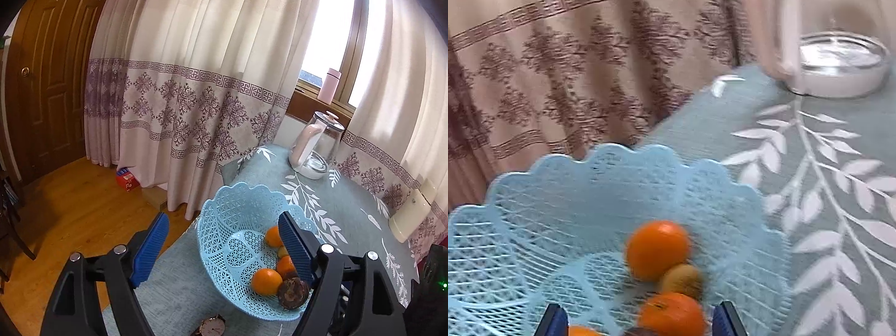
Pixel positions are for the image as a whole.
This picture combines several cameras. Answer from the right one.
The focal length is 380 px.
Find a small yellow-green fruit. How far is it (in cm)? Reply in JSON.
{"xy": [681, 279], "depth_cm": 21.4}
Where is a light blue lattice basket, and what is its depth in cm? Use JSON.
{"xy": [582, 179], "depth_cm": 28.3}
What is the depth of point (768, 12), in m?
0.34
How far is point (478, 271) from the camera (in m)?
0.24
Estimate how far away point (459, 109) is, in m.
1.26
